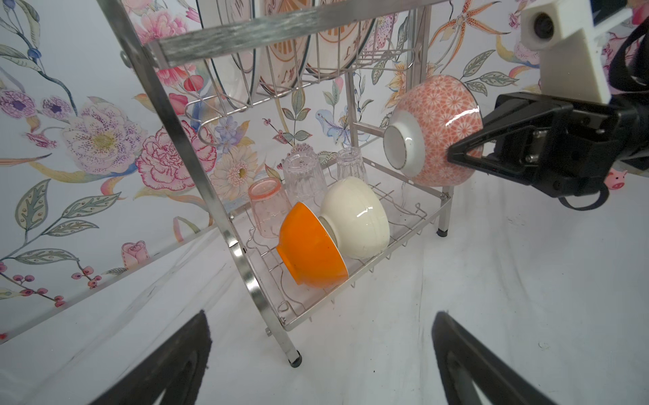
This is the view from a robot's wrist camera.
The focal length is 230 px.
Q: Where would you grab the red-patterned bowl at 436,117, its right or left side, to pull it in toward the middle of the image?
A: left
Q: Which side border of the image, right or left, has less space between it and the red-patterned bowl at 436,117?
A: right
